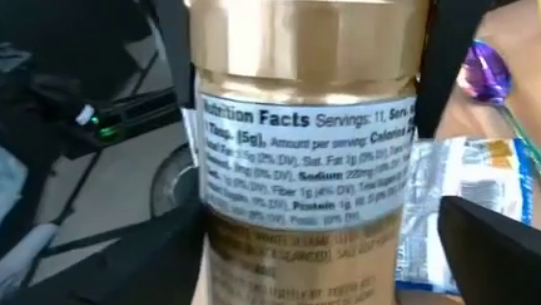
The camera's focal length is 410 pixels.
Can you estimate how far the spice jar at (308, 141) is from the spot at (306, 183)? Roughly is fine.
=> Best guess: 1 centimetre.
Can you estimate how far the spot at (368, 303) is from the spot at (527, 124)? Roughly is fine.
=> Best guess: 27 centimetres.
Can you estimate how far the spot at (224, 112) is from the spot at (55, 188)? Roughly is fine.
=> Best guess: 284 centimetres.
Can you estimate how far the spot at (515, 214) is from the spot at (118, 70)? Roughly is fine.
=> Best guess: 316 centimetres.
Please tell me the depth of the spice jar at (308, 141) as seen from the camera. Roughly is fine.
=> Depth: 8 centimetres.
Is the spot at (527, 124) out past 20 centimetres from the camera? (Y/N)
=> Y.
